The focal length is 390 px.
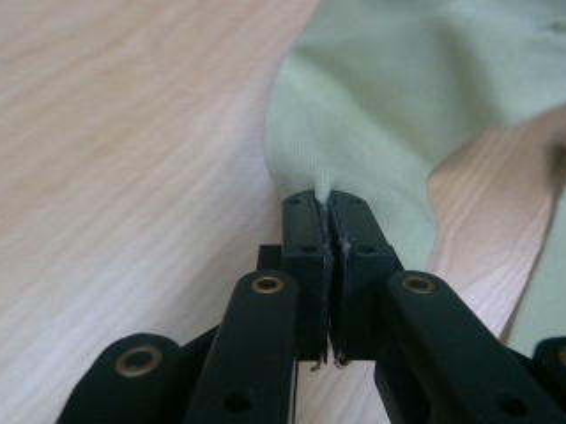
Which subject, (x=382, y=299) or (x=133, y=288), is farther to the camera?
(x=133, y=288)

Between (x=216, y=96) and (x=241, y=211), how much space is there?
6.1cm

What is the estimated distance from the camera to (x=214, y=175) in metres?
0.166

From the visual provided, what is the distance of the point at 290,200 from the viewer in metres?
0.113

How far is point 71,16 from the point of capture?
7.91 inches

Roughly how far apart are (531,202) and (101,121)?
0.638 ft

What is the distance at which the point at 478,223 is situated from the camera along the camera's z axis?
6.29 inches

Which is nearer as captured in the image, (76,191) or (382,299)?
(382,299)

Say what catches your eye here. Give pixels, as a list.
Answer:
- pale green sock (421, 80)

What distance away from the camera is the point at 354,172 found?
0.141 m

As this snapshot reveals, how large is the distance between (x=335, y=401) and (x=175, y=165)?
0.113 metres

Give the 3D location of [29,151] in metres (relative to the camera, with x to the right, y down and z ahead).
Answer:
(-0.112, -0.027, 0.168)

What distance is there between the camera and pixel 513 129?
179mm

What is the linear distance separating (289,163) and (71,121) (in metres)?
0.109

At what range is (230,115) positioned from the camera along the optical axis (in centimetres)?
17.9

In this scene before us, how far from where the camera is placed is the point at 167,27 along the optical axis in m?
0.200

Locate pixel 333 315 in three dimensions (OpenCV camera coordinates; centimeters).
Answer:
(1.1, 2.3, 8.6)
